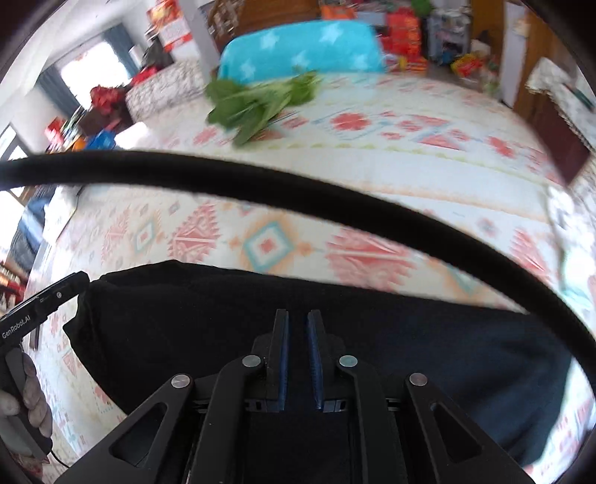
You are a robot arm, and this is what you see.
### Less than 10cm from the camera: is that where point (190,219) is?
no

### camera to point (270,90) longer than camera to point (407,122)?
yes

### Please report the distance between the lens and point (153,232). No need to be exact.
26cm

